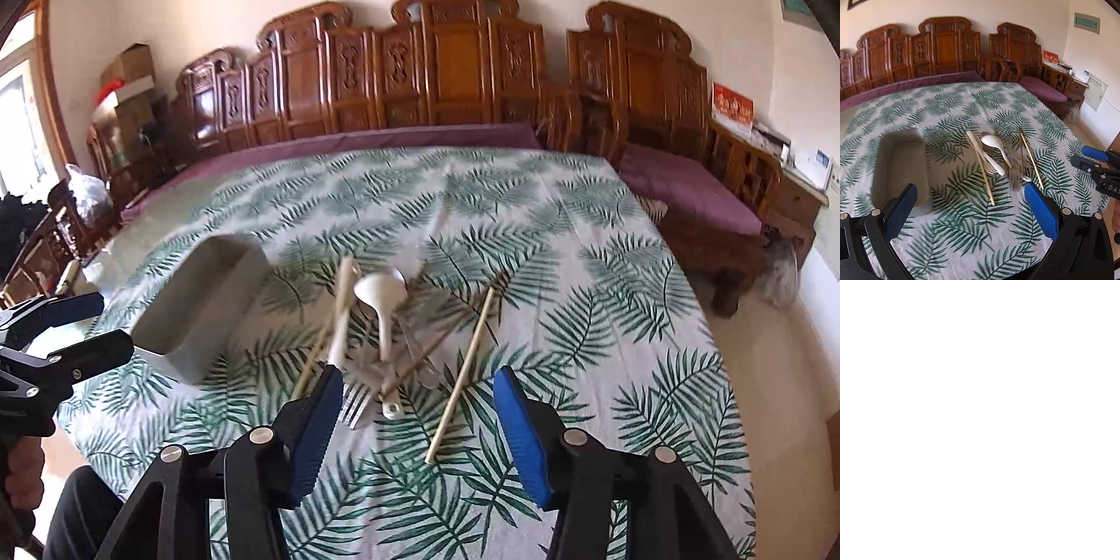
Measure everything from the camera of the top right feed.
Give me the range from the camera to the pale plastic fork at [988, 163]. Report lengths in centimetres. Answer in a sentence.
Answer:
The estimated depth of the pale plastic fork at [988, 163] from the camera is 31.9 centimetres.
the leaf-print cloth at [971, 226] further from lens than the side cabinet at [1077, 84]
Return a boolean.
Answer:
false
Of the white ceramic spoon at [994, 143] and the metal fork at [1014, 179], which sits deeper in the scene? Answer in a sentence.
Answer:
When the white ceramic spoon at [994, 143] and the metal fork at [1014, 179] are compared by camera distance, the farther is the white ceramic spoon.
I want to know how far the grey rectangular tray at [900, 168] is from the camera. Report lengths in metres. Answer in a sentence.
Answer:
The grey rectangular tray at [900, 168] is at a depth of 0.278 metres.
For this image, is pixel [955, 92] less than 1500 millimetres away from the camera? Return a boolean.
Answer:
true
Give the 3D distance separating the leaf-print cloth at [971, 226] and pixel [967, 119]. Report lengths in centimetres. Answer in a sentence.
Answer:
The Euclidean distance from the leaf-print cloth at [971, 226] to pixel [967, 119] measures 33.1 centimetres.
